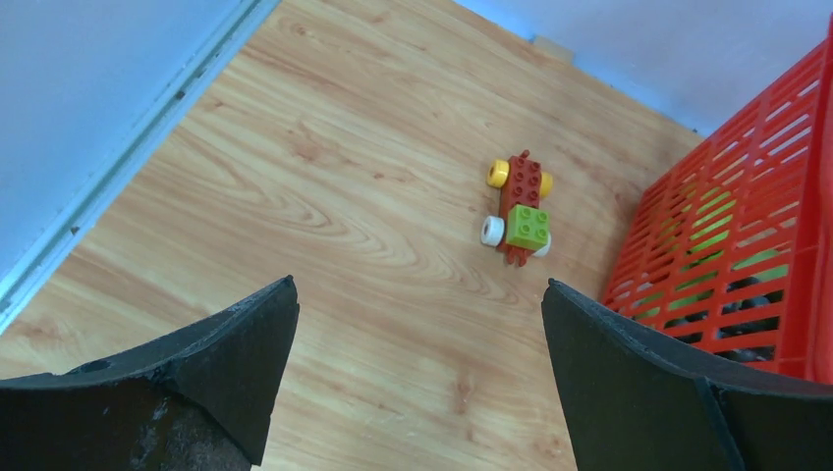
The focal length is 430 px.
The TCP must translate sideways to align with the basket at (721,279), by 19 cm to the right.
Depth-wise, along the approach, the basket lies in front of the fingers by 7 cm.
